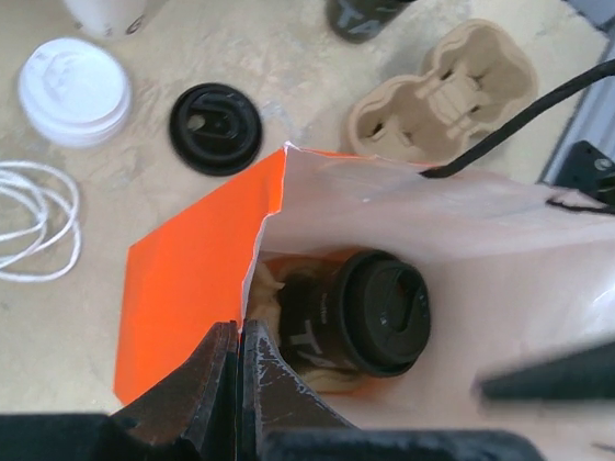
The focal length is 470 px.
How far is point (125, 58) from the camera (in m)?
0.433
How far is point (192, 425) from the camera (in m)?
0.072
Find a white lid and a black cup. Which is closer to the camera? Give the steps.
White lid: at (73, 86), depth ~ 39.1 cm
Black cup: at (354, 317), depth ~ 30.5 cm
Comparison: 30.5 < 39.1
Closer: black cup
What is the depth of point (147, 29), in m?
0.441
